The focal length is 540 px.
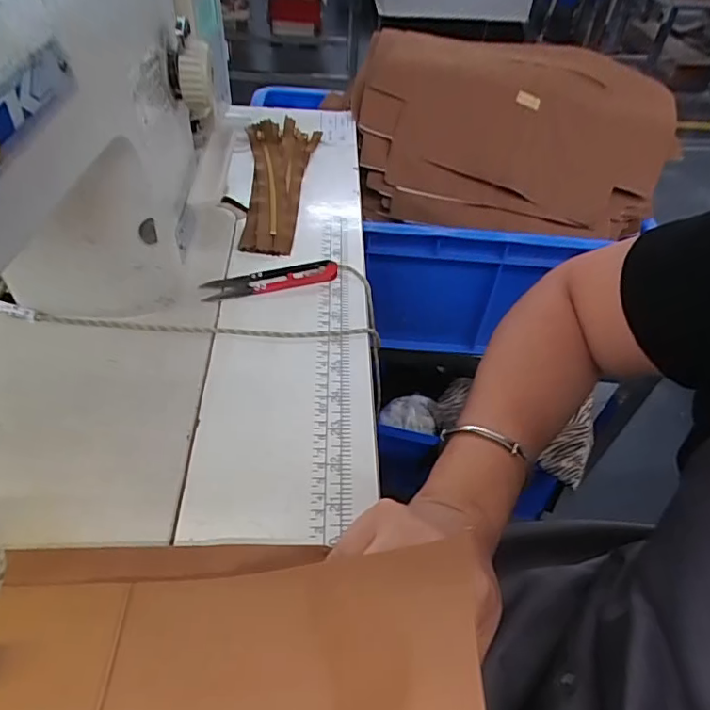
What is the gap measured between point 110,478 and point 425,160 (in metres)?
0.476

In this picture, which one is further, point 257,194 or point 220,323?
point 257,194

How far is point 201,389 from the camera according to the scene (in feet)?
1.152

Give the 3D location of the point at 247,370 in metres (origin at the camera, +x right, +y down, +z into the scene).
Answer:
(-0.073, 0.010, 0.364)

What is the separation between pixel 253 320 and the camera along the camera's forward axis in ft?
1.285

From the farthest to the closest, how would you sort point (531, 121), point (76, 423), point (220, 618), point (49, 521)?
1. point (531, 121)
2. point (76, 423)
3. point (49, 521)
4. point (220, 618)

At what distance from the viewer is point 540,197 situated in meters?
0.639

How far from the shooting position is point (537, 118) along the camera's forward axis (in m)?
0.618

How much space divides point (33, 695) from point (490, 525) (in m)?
0.233

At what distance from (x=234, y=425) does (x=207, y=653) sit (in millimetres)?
130

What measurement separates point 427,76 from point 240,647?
0.581 metres

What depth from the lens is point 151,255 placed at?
360 millimetres

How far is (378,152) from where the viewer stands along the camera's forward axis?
61.1 centimetres

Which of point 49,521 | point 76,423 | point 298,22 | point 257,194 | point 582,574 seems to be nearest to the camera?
point 49,521

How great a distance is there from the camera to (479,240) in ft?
1.970

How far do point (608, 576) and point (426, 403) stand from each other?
1.687 feet

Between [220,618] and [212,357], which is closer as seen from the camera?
[220,618]

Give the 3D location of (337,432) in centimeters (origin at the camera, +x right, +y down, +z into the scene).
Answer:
(-1.1, 4.9, 33.7)

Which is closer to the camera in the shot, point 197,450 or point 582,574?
point 197,450

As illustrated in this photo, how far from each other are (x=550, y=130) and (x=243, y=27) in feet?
5.548

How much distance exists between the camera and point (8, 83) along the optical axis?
195 millimetres

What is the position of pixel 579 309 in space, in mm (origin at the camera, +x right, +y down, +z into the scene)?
(159, -32, 381)

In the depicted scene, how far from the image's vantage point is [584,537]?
47.1 centimetres
